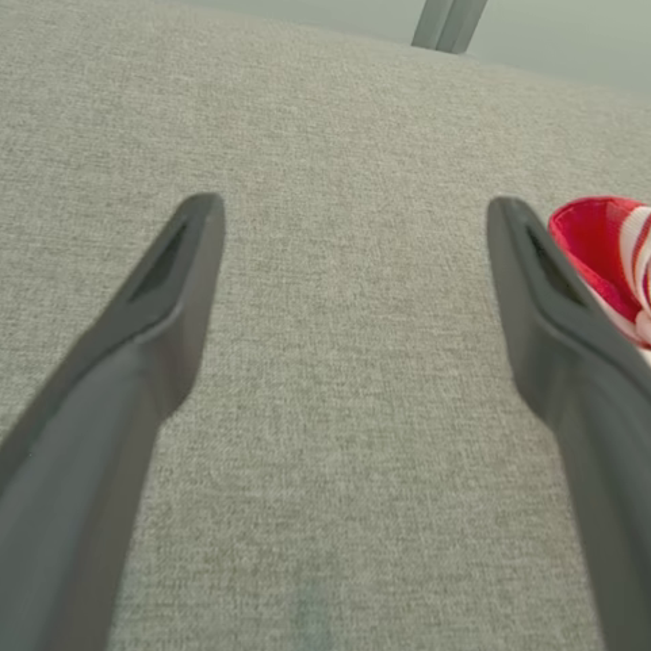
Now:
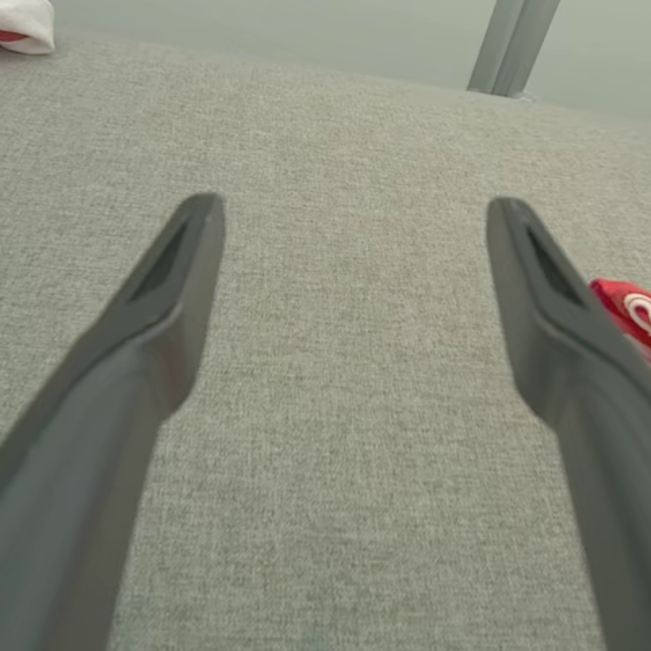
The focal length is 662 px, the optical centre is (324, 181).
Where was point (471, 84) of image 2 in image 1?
[416, 37]
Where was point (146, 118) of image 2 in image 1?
[57, 58]
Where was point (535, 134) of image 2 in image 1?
[471, 88]
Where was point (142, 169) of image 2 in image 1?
[49, 111]
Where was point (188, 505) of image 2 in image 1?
hidden
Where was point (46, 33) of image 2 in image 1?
out of view
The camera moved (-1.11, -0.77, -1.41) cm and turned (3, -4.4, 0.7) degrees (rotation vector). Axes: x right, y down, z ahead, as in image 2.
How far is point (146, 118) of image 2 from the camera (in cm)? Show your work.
Match in image 1: (57, 58)
Lens distortion: small
With the camera's turn undone = (57, 58) rotated by (-3, 4.4, -0.7) degrees = (115, 99)
Shift in x = 115 − 146 = -31 px
Pixels from centre = 115 − 324 = -209 px
Depth = (focal length × move right − pixels from centre × move ahead) / shift = (662 × (-1.11) − (-209) × (-1.41)) / (-31) = (-734.82 − 294.69) / (-31) = -1029.51 / (-31) = 33.2 cm
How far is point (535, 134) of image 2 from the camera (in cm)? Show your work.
Match in image 1: (471, 88)
Lens distortion: small
With the camera's turn undone = (471, 88) rotated by (-3, 4.4, -0.7) degrees = (523, 119)
Shift in y = 119 − 134 = -15 px
Pixels from centre = 119 − 181 = -62 px
Depth = (focal length × move down − pixels from centre × move ahead) / shift = (662 × (-0.77) − (-62) × (-1.41)) / (-15) = (-509.74 − 87.42) / (-15) = -597.16 / (-15) = 39.8 cm
